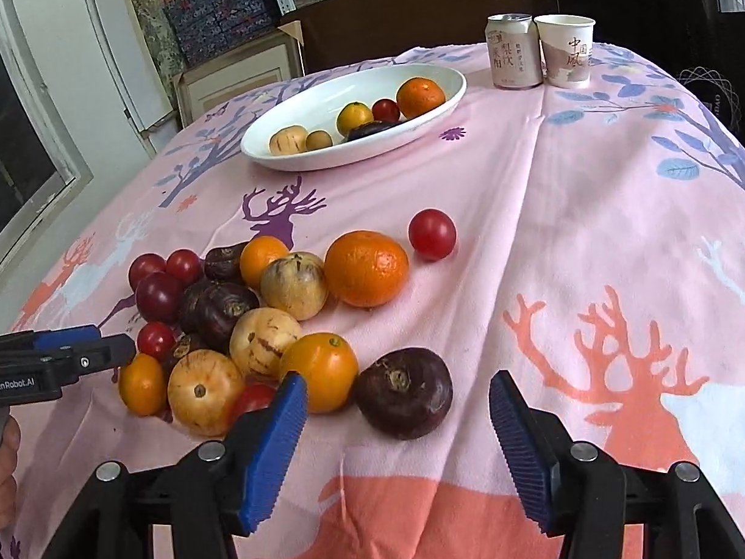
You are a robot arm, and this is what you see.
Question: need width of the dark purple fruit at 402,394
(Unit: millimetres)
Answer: approx. 40 millimetres

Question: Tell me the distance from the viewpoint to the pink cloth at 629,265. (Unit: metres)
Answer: approx. 0.182 metres

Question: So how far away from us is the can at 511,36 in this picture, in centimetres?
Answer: approx. 34.5 centimetres

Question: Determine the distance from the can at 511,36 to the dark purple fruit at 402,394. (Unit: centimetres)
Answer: approx. 39.8 centimetres

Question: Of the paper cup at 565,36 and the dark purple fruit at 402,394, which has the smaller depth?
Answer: the dark purple fruit

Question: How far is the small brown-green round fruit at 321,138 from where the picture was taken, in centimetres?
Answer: approx. 32.8 centimetres

